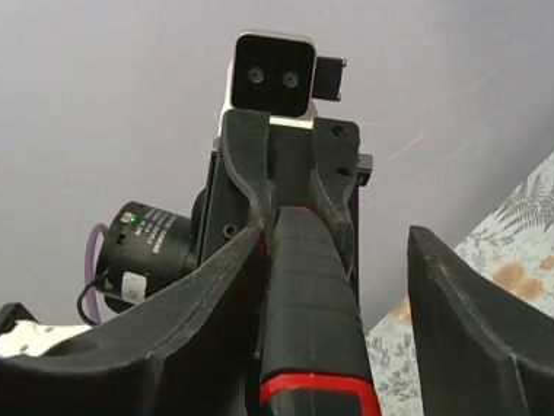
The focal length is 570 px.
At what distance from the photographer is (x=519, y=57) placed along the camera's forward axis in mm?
740

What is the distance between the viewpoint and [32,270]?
73.9 centimetres

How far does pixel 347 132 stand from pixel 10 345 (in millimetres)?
328

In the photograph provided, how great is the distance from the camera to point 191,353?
0.086 metres

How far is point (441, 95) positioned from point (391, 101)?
0.230 feet

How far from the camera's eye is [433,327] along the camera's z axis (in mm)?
116

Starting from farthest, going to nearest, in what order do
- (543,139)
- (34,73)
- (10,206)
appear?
(543,139), (10,206), (34,73)

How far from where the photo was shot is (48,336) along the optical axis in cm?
44.9

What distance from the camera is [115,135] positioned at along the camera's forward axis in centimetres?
69.8

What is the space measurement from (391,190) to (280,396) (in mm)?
717

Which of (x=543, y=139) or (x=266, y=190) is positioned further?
(x=543, y=139)

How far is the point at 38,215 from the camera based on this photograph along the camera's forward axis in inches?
28.24

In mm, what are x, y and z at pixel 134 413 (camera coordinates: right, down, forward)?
(-15, 22, 65)

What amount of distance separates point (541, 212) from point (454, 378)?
0.666 meters

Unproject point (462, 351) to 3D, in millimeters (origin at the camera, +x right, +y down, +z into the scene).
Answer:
(29, 22, 88)

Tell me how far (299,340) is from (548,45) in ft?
2.595

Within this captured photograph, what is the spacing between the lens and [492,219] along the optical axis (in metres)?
0.753

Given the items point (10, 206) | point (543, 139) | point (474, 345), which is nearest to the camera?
point (474, 345)

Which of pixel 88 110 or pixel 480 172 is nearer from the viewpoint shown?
pixel 88 110

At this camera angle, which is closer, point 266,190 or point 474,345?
point 474,345

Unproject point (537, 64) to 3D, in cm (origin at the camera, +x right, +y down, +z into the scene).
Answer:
(36.0, -19.7, 74.7)

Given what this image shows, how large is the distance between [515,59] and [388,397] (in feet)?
1.548

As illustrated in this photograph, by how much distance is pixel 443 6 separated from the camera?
0.703 metres
